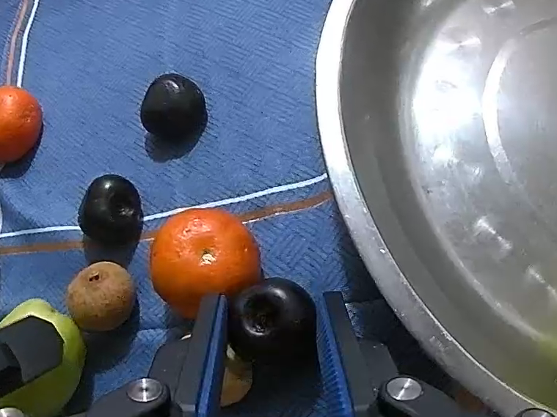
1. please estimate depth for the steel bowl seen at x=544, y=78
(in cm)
15.6
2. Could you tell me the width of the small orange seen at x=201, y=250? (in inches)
1.4
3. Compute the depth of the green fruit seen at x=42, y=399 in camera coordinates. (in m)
0.132
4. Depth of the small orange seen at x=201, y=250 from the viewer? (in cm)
13.7
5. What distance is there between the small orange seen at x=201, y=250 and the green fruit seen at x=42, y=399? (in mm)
81
